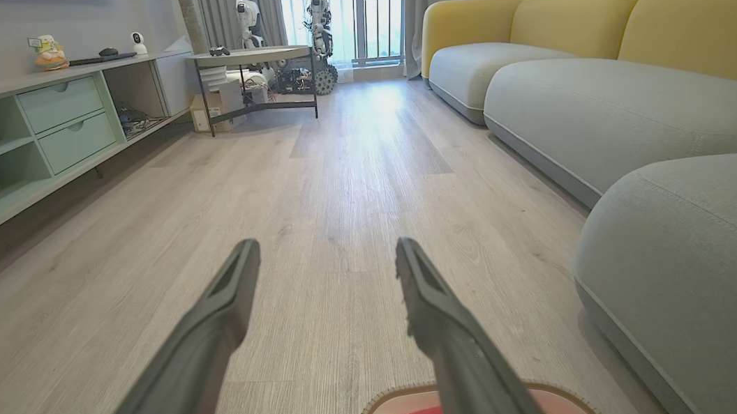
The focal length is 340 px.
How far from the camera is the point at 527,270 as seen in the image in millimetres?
887

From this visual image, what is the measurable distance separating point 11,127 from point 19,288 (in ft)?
1.795

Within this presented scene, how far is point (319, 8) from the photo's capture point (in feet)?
9.862

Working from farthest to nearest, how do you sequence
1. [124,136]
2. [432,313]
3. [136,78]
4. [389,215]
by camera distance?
1. [136,78]
2. [124,136]
3. [389,215]
4. [432,313]

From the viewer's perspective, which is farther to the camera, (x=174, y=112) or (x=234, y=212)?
(x=174, y=112)

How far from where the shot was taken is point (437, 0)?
3.270 meters

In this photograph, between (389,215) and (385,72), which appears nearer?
(389,215)

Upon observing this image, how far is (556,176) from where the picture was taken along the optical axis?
3.956 feet

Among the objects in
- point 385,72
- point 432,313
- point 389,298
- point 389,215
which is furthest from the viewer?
point 385,72

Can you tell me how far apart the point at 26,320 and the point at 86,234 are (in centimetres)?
43.9

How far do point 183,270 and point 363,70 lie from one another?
3.214 meters

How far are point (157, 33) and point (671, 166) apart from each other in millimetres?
3031

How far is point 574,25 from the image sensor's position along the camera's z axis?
193.6cm

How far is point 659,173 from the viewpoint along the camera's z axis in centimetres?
55.5

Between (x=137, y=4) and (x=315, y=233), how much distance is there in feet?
7.787

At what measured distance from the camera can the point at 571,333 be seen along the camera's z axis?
2.331 feet

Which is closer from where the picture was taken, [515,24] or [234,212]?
[234,212]

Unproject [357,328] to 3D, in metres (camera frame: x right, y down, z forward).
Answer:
(-0.026, 0.264, 0.736)

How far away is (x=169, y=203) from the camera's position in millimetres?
1304

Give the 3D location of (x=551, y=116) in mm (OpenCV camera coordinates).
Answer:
(612, -306, 1197)

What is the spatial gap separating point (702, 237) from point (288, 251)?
859mm

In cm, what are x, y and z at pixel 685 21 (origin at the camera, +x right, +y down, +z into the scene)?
(119.0, -70.0, 131.7)

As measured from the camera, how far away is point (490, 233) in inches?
40.91
